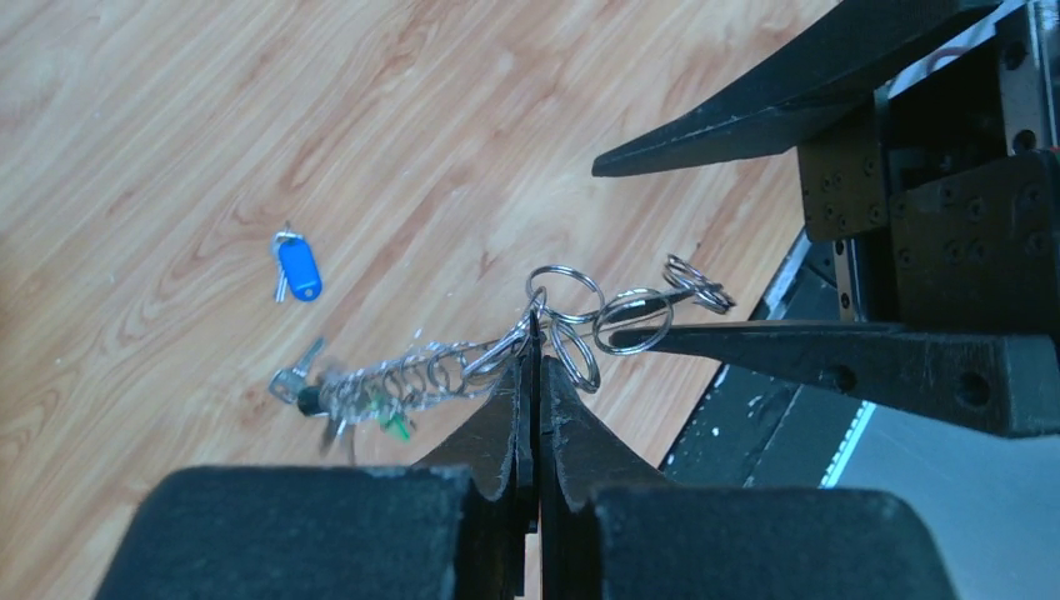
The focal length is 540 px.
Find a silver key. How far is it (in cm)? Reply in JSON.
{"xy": [289, 384], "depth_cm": 38.6}
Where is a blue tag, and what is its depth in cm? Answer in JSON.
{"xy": [296, 253], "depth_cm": 39.8}
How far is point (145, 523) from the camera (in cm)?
3.3
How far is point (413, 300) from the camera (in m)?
0.412
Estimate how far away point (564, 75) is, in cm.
46.4
